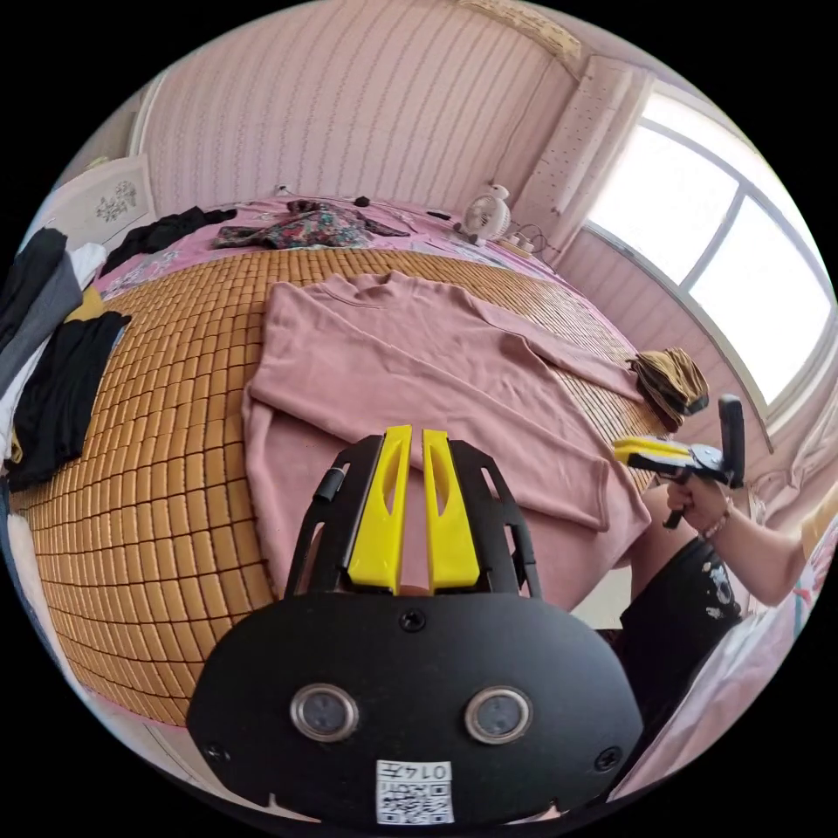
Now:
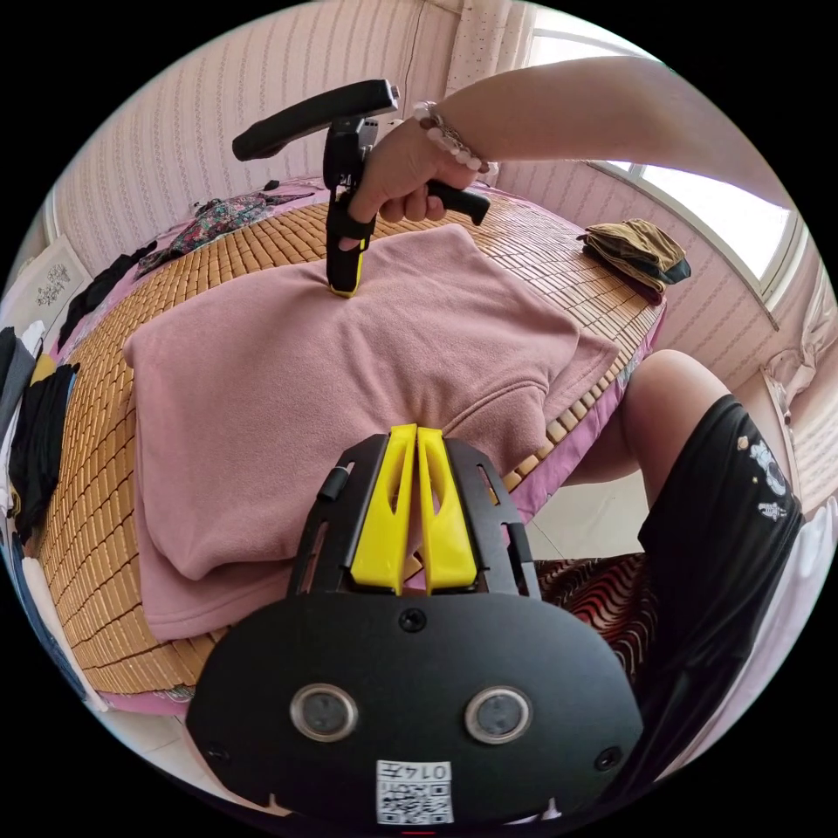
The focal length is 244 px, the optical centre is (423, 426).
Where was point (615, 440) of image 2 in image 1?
hidden
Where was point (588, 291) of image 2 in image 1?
[627, 423]
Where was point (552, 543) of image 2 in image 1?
hidden
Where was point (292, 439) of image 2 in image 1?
hidden
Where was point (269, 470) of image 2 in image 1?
hidden
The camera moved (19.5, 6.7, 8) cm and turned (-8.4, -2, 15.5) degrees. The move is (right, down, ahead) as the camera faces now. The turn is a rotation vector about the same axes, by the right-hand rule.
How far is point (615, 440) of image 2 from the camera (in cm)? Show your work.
In image 1: hidden, so can't triangulate
Estimated depth ~ 38.9 cm
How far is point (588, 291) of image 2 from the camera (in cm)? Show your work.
In image 1: (627, 423)
Lens distortion: too large to triangulate
Estimated depth ~ 46.2 cm
